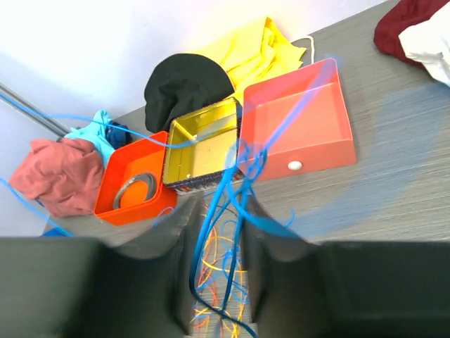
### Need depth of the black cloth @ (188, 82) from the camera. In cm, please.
67.0 cm.

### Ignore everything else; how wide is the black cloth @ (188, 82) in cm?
21.3 cm.

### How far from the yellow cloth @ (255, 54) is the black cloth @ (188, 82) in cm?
17.7 cm.

